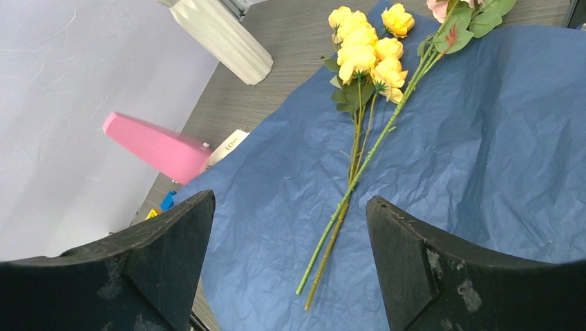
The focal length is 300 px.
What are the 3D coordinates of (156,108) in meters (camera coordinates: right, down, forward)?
(-0.370, -0.155, 0.796)

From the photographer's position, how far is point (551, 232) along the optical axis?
204mm

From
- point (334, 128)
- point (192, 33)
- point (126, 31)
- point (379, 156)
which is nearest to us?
point (379, 156)

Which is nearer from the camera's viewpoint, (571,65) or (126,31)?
(571,65)

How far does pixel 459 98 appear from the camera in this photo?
0.36 metres

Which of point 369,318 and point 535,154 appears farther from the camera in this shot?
point 369,318

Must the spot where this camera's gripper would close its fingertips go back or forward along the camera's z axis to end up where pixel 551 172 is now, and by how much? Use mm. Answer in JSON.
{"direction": "forward", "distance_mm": 65}

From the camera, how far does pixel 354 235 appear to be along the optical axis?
0.38 m

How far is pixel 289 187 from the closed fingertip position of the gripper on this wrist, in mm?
320

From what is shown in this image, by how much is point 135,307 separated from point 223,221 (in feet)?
1.45

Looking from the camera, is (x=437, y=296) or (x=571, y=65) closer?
(x=437, y=296)

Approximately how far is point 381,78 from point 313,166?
0.521 ft

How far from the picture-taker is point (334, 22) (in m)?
0.53

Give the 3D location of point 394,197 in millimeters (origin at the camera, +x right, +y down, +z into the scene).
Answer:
(119, 38, 358)

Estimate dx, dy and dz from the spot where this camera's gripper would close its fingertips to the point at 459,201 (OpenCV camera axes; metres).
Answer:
(0.168, 0.019, 0.147)

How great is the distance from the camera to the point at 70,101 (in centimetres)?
65.9

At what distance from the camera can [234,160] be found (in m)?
0.57

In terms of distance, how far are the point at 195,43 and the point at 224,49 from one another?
1.051ft

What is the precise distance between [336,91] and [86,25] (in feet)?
1.94

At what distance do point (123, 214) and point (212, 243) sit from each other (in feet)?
1.42

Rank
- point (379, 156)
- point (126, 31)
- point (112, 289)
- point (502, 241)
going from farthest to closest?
point (126, 31), point (379, 156), point (502, 241), point (112, 289)

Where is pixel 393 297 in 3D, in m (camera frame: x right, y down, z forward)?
(0.036, 0.049, 0.110)

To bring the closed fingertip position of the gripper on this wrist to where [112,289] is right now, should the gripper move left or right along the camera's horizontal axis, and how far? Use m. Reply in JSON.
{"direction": "left", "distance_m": 0.038}

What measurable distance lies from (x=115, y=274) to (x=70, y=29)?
0.79 metres

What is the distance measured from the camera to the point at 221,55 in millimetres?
585

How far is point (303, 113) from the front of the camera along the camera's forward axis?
1.710 feet

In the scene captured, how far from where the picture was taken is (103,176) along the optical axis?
2.423 ft
